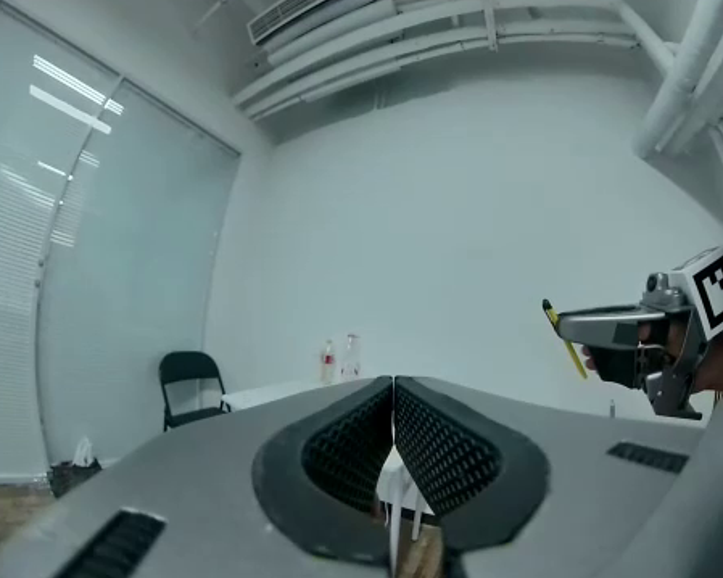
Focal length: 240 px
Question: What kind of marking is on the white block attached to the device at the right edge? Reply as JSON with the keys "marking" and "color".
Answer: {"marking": "square fiducial-style code", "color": "black"}

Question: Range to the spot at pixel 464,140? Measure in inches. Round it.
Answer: 48 in

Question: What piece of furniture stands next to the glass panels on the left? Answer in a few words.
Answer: A black chair

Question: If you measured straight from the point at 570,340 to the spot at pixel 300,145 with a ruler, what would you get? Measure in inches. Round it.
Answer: 93 in

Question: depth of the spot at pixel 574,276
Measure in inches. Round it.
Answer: 35 in

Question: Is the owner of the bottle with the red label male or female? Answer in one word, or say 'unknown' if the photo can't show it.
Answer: Unknown

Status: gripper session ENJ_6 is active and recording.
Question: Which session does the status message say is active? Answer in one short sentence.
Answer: The active session is ENJ_6.

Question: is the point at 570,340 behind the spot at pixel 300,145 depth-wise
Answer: no

